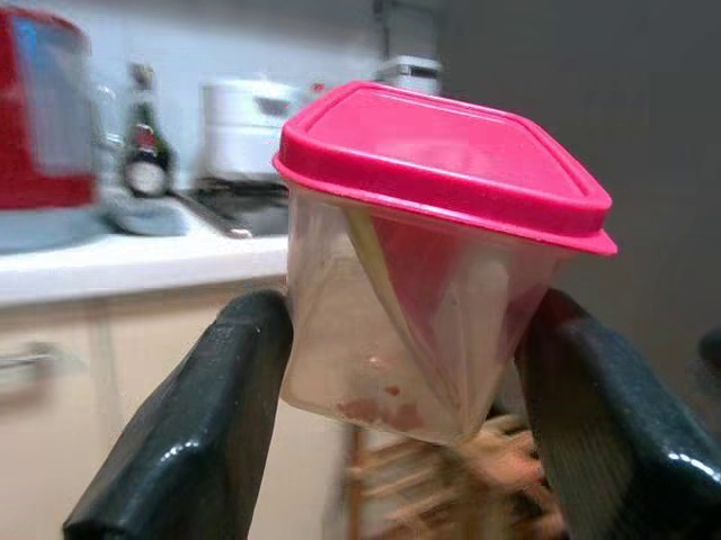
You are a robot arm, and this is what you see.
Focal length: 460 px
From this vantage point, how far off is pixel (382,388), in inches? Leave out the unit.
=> 4.3
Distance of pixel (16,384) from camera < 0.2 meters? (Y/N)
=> N
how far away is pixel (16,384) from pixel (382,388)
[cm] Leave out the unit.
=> 47.2
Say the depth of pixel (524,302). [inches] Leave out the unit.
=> 3.3
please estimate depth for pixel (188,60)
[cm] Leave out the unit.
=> 88.2
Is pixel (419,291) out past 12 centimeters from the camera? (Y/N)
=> N
